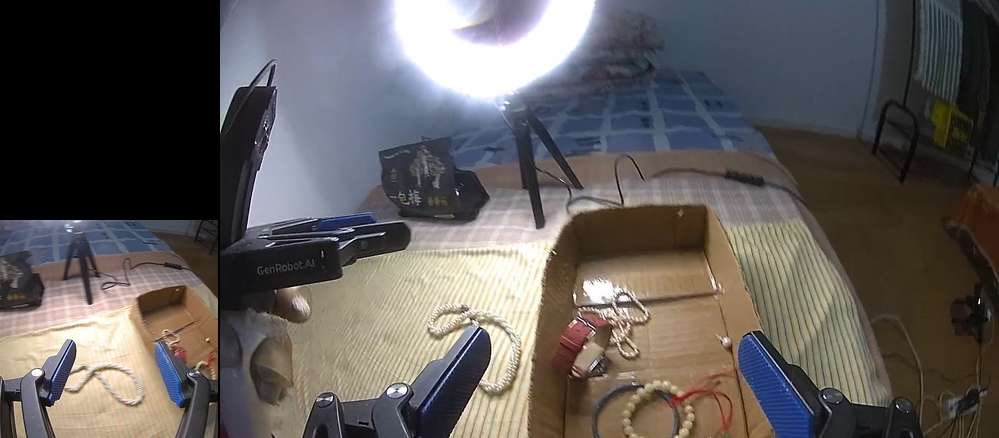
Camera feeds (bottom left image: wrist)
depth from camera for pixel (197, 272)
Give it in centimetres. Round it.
Roughly 111 cm
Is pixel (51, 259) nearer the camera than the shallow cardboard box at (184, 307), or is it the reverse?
The shallow cardboard box at (184, 307)
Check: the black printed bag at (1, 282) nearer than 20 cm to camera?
No
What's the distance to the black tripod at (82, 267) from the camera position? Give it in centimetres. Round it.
Roughly 33 cm
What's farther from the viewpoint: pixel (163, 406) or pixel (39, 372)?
Pixel (163, 406)
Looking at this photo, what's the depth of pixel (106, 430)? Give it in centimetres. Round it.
Roughly 22 cm
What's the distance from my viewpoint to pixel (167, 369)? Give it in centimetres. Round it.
Roughly 9 cm
